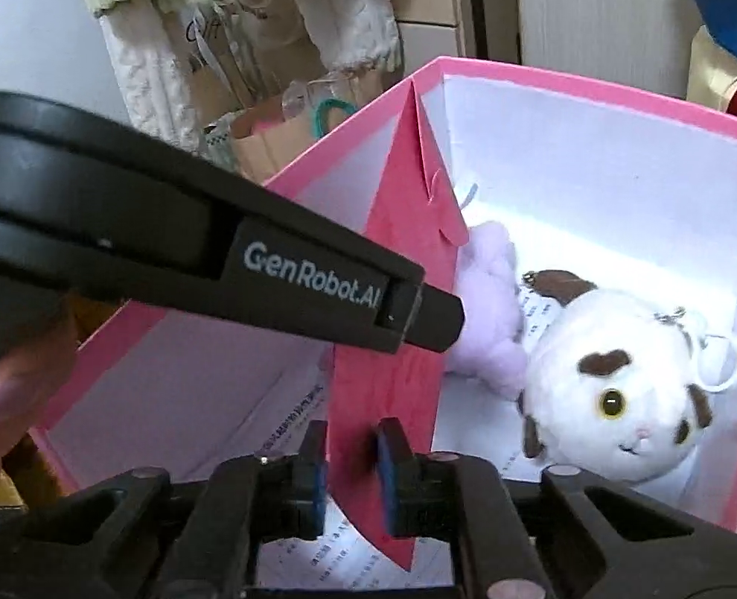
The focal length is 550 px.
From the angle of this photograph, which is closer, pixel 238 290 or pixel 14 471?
pixel 238 290

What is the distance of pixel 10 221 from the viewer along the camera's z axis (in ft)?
0.21

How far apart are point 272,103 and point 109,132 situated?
1.13 m

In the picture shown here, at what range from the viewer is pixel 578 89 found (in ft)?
0.85

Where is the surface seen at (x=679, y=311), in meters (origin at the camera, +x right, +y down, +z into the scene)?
(0.126, 0.004, 0.200)

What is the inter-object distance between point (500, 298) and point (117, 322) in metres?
0.18

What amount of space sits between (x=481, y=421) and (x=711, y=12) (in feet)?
1.79

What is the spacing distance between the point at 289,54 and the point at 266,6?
0.14 meters

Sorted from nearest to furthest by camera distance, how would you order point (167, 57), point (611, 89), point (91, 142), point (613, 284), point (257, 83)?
1. point (91, 142)
2. point (611, 89)
3. point (613, 284)
4. point (167, 57)
5. point (257, 83)

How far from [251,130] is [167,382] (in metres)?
0.97

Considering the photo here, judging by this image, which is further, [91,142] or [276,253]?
[276,253]

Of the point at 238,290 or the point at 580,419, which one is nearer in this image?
the point at 238,290

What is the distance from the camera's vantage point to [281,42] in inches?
48.29

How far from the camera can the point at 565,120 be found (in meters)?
0.28

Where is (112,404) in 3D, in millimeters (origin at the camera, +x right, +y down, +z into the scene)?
(-96, 39, 192)

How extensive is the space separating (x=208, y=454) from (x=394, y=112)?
19.9cm

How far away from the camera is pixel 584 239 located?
1.054 ft

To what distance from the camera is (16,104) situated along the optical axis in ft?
0.20

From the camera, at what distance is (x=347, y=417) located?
4.90 inches

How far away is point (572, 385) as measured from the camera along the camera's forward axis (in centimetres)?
19.0

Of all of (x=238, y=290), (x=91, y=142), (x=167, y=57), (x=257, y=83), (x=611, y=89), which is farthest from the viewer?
(x=257, y=83)

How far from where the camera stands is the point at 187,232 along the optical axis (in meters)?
0.08

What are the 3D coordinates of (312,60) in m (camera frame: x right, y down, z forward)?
(-0.128, -0.561, 1.218)
